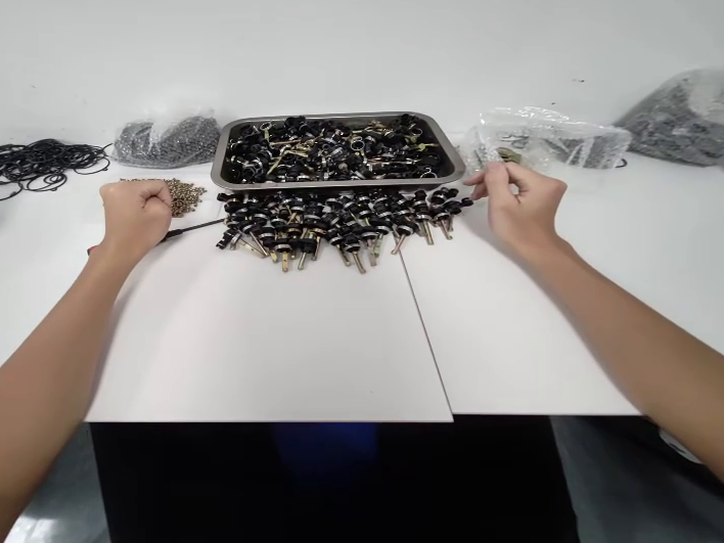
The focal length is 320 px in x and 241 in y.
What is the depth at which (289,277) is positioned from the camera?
1.080 ft

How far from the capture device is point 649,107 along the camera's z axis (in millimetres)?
536

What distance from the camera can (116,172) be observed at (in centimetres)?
38.4

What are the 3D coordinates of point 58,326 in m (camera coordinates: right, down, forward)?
(-0.238, 0.060, 0.211)

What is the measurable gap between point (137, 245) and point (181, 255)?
7.7 cm

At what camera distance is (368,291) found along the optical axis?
33.4 cm

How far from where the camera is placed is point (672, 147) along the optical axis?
52.1 cm

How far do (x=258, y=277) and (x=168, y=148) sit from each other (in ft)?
0.869

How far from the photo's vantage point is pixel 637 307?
0.334m

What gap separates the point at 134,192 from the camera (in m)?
0.226

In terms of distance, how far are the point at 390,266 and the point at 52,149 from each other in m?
0.552

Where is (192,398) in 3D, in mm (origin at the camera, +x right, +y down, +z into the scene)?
(-134, 134, 246)

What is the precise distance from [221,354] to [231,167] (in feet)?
1.022

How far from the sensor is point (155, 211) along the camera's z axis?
24.3 cm

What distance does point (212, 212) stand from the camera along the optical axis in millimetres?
365

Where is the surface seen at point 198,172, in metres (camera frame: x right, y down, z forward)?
(-0.237, -0.192, 0.407)

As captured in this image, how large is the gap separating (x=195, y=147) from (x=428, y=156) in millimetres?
320

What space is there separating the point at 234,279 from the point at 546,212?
315 mm
